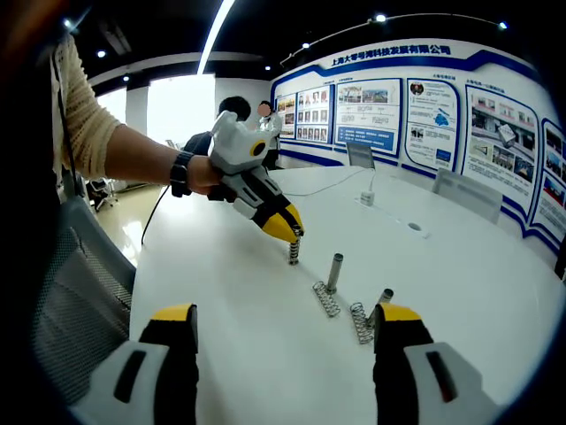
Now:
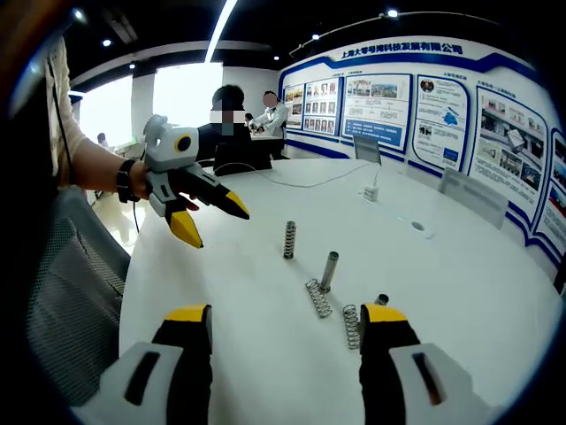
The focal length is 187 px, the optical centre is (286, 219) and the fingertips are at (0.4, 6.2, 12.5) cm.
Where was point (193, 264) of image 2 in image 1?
[200, 272]
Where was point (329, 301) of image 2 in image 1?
[336, 300]
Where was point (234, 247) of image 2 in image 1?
[240, 255]
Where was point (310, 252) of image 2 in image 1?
[315, 256]
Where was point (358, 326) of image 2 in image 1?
[367, 322]
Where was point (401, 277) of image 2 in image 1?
[403, 275]
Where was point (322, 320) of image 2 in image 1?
[330, 319]
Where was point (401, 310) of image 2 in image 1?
[412, 308]
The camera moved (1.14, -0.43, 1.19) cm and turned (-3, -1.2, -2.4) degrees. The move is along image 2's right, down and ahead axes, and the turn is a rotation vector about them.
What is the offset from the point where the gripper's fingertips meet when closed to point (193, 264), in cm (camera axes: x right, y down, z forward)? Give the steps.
In image 1: (200, 272)
Lens distortion: too large to triangulate
Estimated depth ≈ 24.1 cm
Right of the camera ≈ -13.5 cm
Down from the camera ≈ 6.5 cm
From the fingertips = (right, down, depth) - fingertips = (-13.5, 6.5, 24.1) - (0.4, 6.2, 12.5) = (-13.9, 0.3, 11.6) cm
Between the fingers? no
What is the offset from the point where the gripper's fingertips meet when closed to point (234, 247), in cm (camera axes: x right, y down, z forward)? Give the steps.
In image 1: (240, 255)
Lens distortion: small
With the camera's turn undone = (240, 255) rotated by (3, 1.2, 2.4) degrees = (243, 243)
Disparity in x = 243 - 234 = 9 px, too small to triangulate
Estimated depth ≈ 28.6 cm
Right of the camera ≈ -8.2 cm
Down from the camera ≈ 4.4 cm
From the fingertips = (right, down, depth) - fingertips = (-8.2, 4.4, 28.6) - (0.4, 6.2, 12.5) = (-8.6, -1.8, 16.1) cm
Between the fingers? no
